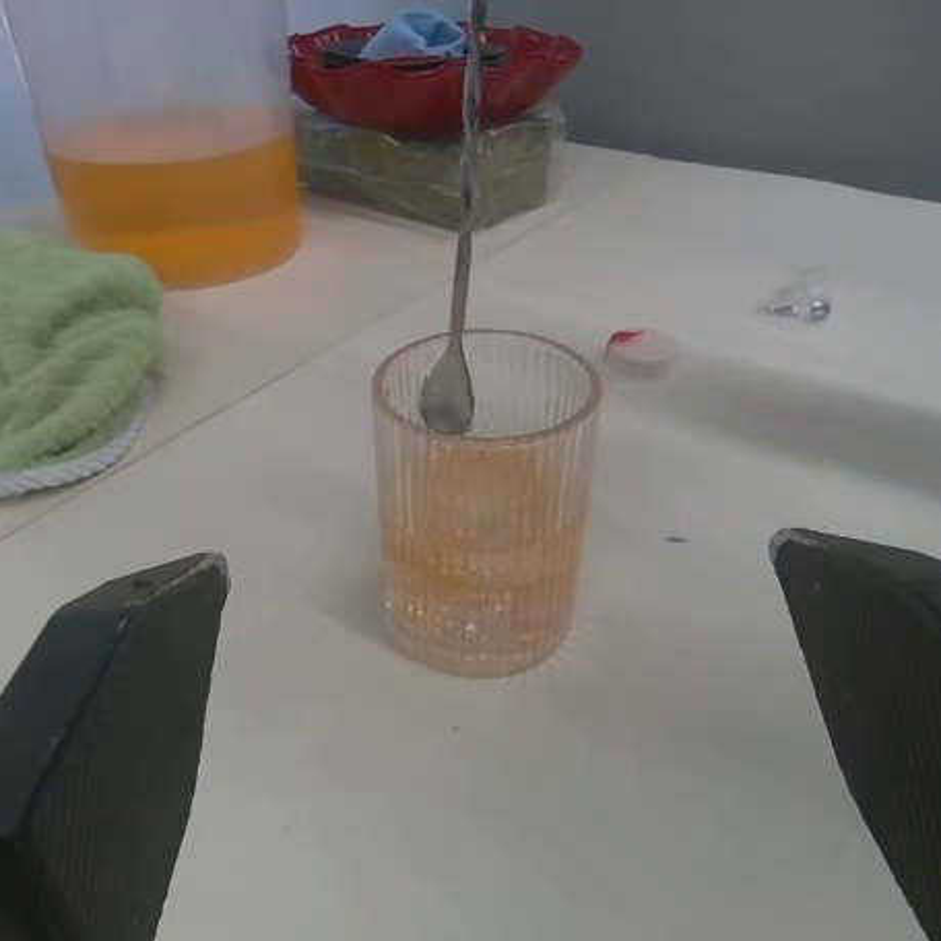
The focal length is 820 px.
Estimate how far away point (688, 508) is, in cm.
33.6
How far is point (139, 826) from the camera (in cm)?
7.2
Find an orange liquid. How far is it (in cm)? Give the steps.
Pixel: (479, 554)
Edge pixels: (386, 563), (576, 563)
Apparent size = 576 - 386 = 190 px
True size ≈ 6.1 cm
Depth = focal length × true size / apparent size = 820 × 6.1 / 190 = 26.3 cm
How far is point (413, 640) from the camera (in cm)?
27.2
